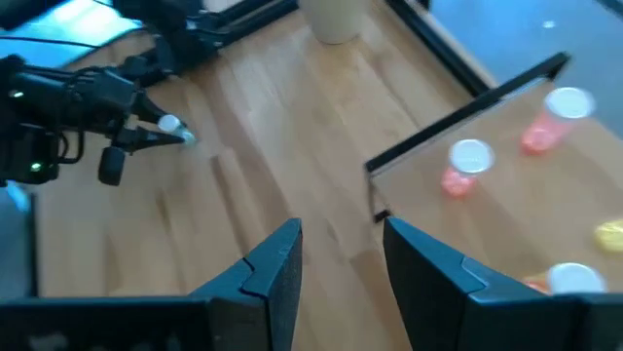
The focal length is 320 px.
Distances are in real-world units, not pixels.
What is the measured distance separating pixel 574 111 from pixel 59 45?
92.4 cm

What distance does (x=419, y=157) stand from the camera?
0.293m

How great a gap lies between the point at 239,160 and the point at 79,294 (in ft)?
1.010

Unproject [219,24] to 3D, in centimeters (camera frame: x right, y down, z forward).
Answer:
(-18.9, -29.0, 60.2)

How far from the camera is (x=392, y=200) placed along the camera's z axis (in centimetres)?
28.2

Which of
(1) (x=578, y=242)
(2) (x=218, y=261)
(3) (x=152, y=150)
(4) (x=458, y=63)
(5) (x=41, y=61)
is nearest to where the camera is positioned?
(1) (x=578, y=242)

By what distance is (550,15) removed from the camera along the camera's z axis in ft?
4.341

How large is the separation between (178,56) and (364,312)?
1.752ft

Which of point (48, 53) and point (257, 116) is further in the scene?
point (48, 53)

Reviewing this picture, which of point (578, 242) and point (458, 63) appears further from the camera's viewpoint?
point (458, 63)

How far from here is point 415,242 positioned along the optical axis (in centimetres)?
8.4

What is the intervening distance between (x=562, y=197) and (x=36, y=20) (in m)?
1.076

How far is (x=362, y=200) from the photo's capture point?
441mm

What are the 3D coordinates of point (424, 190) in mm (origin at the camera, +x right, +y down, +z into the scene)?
(95, 13, 280)

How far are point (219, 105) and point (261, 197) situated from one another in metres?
0.197

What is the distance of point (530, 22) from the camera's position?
1328 mm

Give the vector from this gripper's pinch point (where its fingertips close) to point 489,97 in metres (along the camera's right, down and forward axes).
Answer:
(0.135, -0.085, 0.157)

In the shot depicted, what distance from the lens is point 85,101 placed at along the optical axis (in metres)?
0.375

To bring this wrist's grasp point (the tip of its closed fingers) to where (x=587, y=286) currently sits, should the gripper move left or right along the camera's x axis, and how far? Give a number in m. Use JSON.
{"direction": "right", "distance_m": 0.144}

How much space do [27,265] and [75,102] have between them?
0.314m

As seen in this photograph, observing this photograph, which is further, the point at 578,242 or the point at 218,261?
the point at 218,261

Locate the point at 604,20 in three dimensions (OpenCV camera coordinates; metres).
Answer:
(1.153, -0.624, 1.261)

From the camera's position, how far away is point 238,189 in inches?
18.99

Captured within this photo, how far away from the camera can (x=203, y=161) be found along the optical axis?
0.513m

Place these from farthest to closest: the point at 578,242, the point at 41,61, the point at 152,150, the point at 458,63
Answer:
1. the point at 41,61
2. the point at 152,150
3. the point at 458,63
4. the point at 578,242

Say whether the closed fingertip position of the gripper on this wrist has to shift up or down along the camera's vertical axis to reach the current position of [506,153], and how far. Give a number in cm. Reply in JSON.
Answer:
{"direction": "up", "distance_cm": 3.9}

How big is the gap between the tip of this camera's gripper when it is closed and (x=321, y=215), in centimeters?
33.5
